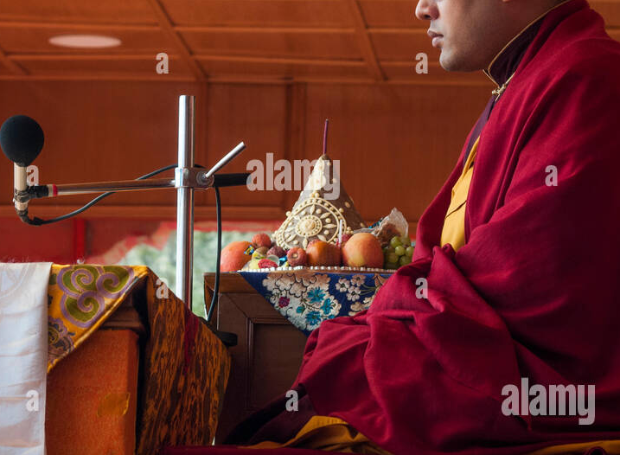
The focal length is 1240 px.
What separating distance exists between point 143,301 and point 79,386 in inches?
6.4

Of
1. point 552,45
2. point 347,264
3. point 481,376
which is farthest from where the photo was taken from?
point 347,264

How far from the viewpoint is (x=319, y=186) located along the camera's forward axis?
3467 millimetres

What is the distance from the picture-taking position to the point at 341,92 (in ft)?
32.4

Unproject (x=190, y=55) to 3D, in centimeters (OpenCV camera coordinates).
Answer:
(-91, -132, 951)

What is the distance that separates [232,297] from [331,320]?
0.70 m

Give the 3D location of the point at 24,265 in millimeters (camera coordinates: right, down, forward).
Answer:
(-434, 58, 1885)

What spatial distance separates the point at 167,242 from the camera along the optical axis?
10049 millimetres

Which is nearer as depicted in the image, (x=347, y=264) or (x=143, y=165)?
(x=347, y=264)

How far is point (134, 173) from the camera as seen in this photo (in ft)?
32.7

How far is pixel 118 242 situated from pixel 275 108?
1.67m

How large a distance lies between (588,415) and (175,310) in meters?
0.71

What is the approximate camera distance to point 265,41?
9.22 m

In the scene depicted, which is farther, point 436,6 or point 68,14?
point 68,14

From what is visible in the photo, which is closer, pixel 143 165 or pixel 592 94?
pixel 592 94

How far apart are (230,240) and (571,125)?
812 cm

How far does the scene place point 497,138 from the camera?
2361mm

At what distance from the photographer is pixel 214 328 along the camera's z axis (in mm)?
3009

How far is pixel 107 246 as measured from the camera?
10.0 metres

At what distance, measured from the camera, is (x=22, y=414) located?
182 centimetres

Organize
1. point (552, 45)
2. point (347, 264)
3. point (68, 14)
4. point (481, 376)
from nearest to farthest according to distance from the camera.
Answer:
point (481, 376) < point (552, 45) < point (347, 264) < point (68, 14)

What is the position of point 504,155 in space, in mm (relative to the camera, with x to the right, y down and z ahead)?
(362, -134, 2317)

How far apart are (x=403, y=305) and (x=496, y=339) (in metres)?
0.18
